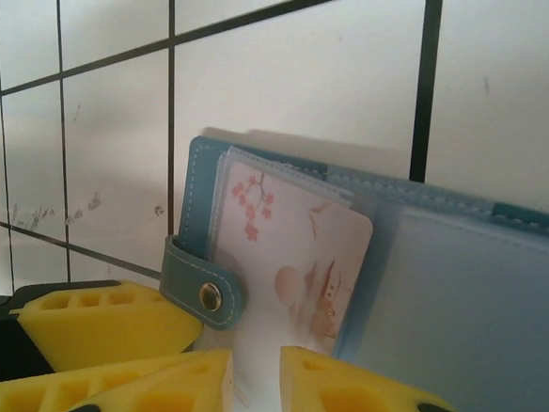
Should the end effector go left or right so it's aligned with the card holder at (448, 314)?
right

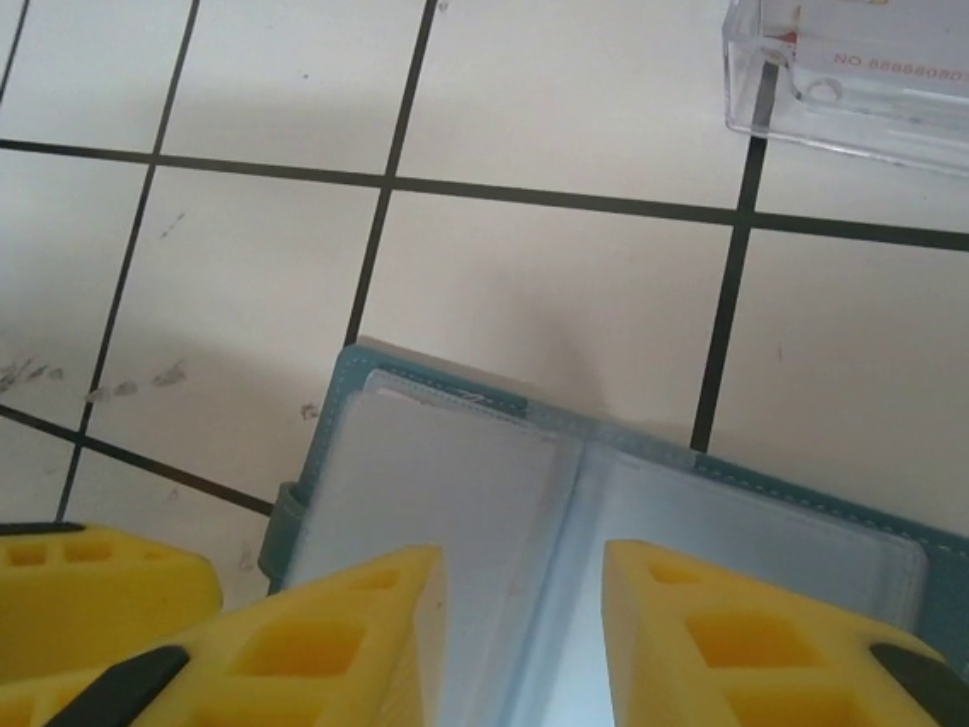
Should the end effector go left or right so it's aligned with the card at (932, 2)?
right

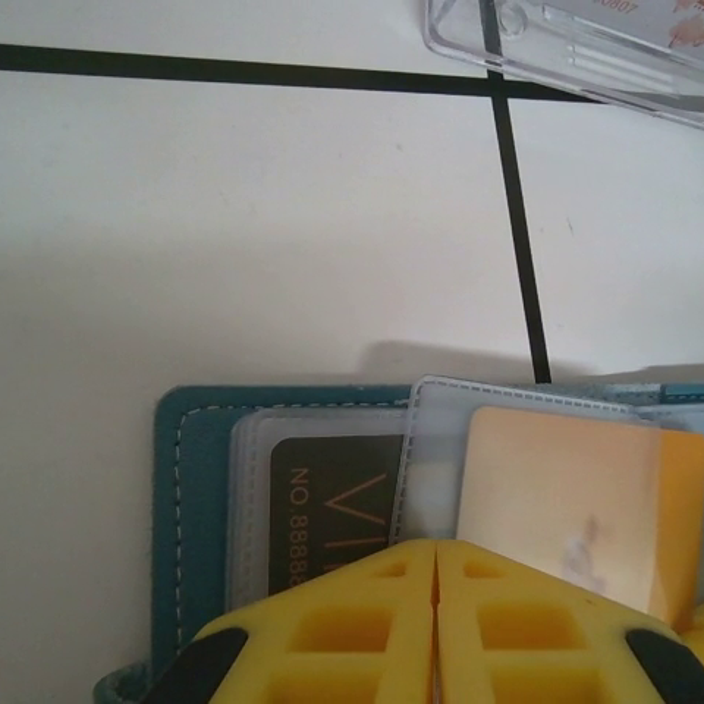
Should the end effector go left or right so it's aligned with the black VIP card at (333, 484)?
left

